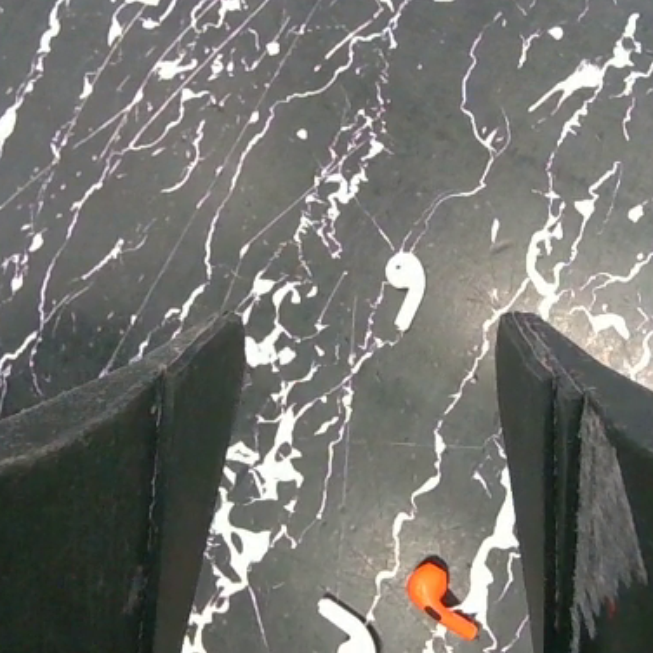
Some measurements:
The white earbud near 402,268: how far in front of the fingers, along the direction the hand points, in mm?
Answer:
101
